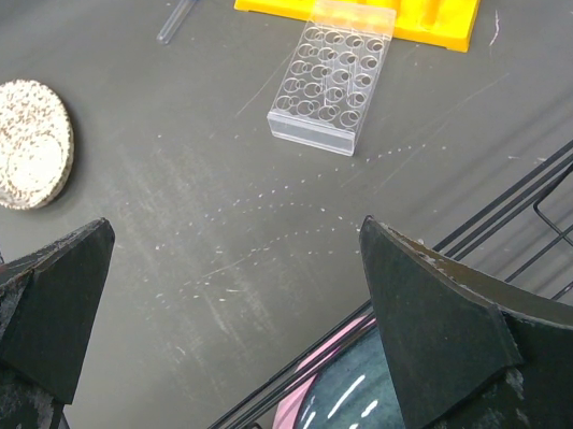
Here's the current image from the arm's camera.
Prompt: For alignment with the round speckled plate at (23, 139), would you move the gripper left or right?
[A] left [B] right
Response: [A] left

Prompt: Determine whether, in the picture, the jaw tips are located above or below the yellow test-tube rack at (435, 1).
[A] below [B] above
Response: [A] below

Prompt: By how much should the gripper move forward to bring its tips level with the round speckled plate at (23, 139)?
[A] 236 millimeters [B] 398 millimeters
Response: [A] 236 millimeters

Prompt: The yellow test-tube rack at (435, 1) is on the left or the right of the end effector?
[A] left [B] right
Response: [B] right

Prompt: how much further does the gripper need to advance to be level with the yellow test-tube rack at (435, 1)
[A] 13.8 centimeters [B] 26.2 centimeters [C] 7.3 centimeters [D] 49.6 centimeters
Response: [B] 26.2 centimeters

